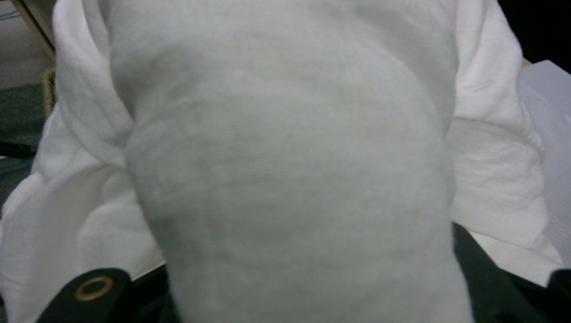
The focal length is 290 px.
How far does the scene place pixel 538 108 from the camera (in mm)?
471

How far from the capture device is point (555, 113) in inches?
18.41
